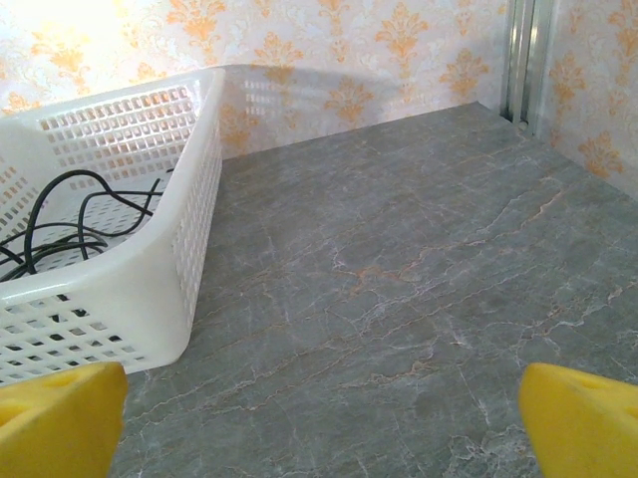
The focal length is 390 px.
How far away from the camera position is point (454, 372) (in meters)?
0.20

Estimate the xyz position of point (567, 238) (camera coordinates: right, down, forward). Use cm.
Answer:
(16.6, 0.2, 26.2)

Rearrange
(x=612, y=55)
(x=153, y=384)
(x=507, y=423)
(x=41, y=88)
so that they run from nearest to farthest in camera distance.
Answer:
(x=507, y=423) < (x=153, y=384) < (x=612, y=55) < (x=41, y=88)

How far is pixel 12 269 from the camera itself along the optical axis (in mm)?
346

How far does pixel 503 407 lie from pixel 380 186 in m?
0.22

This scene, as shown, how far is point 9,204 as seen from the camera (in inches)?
14.99

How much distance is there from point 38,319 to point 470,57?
1.589 ft

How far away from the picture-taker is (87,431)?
79 millimetres

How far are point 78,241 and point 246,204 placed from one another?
0.17 m

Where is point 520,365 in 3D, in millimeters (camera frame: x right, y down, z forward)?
(100, 66, 196)

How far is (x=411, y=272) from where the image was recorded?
264 millimetres

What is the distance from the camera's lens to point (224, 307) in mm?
270

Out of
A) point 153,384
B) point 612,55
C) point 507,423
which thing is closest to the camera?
point 507,423

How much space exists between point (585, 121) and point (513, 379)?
33.4cm

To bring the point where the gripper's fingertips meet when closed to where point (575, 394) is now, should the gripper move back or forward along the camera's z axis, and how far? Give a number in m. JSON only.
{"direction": "back", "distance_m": 0.019}

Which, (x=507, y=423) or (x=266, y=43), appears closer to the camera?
(x=507, y=423)

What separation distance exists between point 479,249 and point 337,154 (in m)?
0.21

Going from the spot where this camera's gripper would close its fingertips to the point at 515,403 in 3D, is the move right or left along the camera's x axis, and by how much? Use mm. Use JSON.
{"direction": "right", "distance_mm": 90}

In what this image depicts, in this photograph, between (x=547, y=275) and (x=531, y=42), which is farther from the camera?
(x=531, y=42)

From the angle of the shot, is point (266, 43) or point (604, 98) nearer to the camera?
point (604, 98)

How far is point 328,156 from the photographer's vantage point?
43.4 cm

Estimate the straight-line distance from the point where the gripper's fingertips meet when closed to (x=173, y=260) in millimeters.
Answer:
125

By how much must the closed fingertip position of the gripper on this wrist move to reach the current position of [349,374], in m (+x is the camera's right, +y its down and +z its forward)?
(0.014, 0.040, 0.117)

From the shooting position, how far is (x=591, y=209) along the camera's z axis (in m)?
0.28

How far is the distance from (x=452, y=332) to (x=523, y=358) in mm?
38

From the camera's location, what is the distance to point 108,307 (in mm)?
172

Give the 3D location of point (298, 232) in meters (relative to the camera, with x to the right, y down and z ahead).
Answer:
(-0.020, -0.003, 0.326)
